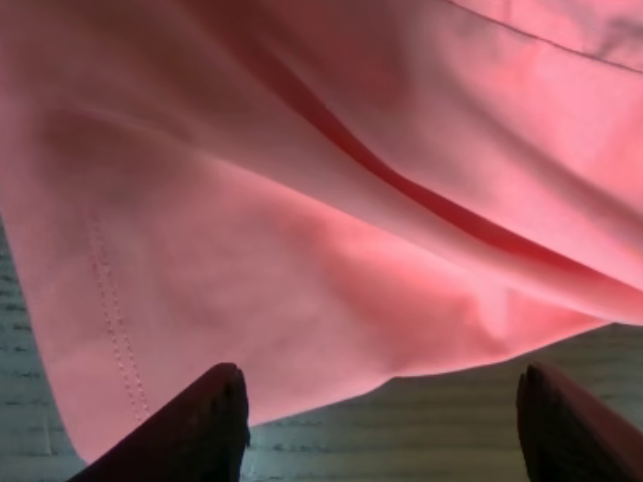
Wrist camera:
The in-plane displacement between the gripper axis and the pink cloth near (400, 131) amounts to 5 mm to the right and 19 mm up.
Measured along the approach axis, the fingertips are short of the pink cloth by 83 mm.
